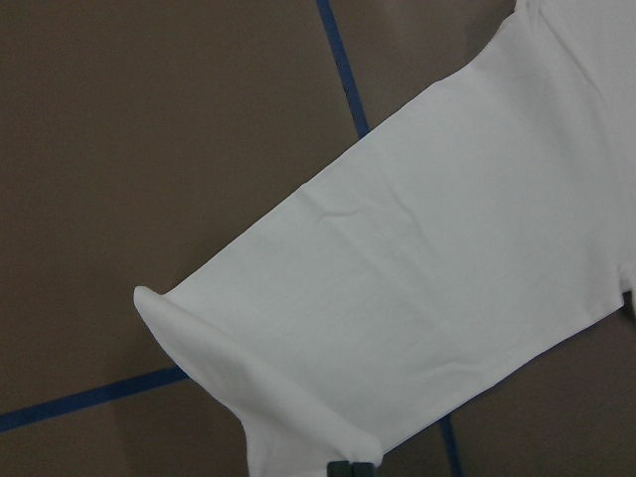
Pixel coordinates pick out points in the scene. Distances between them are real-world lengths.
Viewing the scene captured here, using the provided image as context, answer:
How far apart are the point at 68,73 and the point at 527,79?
34.8 centimetres

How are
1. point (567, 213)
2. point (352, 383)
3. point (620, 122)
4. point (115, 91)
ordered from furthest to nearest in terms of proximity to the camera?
point (620, 122)
point (567, 213)
point (115, 91)
point (352, 383)

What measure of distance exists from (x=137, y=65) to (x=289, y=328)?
0.719ft

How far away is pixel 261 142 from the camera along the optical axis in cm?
33.6

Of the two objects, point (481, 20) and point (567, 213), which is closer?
point (567, 213)

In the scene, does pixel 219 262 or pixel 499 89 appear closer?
pixel 219 262

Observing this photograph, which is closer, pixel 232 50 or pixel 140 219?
pixel 140 219

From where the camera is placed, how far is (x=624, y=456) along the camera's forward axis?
12.76 inches

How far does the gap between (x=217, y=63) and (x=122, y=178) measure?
0.363 feet

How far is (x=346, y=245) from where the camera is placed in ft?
1.06

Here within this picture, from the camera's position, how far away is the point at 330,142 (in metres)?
0.34

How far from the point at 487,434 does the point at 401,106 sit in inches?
9.62

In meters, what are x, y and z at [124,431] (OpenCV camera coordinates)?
(-0.118, 0.116, 0.281)

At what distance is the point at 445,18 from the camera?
14.93 inches

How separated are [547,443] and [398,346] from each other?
0.408 ft

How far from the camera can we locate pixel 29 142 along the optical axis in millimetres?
313

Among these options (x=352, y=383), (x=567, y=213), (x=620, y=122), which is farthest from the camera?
(x=620, y=122)

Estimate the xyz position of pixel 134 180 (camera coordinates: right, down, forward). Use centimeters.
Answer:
(-12.6, -4.2, 31.7)

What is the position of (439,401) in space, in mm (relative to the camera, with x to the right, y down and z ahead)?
(82, 108, 311)

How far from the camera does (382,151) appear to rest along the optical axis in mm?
341

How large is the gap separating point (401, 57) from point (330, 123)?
0.275 feet

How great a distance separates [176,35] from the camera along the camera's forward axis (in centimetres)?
34.5

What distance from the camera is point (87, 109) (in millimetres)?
324
